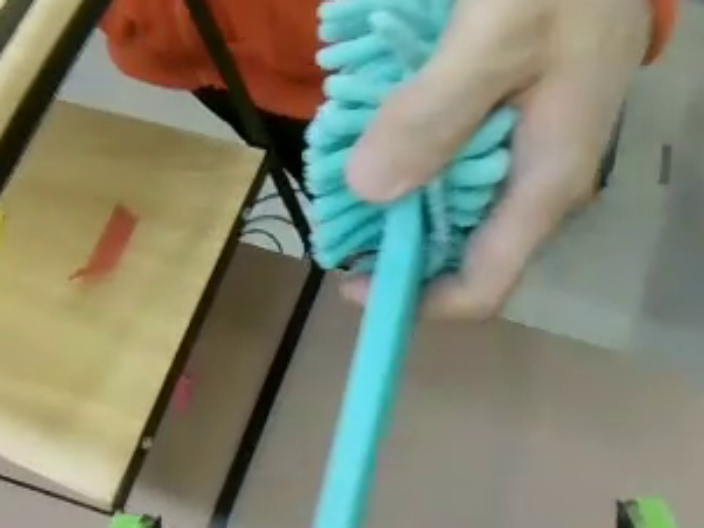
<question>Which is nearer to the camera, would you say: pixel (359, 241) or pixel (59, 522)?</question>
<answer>Between pixel (359, 241) and pixel (59, 522), the lens is nearest to pixel (359, 241).</answer>
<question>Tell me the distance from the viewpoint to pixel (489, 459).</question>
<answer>The camera sees pixel (489, 459) at a depth of 0.518 m.</answer>
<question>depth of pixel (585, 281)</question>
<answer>The distance from the camera to pixel (585, 281) comes out to 1.498 m.</answer>
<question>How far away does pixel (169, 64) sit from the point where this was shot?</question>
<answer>Pixel (169, 64) has a depth from the camera of 0.755 m.</answer>
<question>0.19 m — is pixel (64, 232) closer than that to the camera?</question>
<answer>Nope</answer>
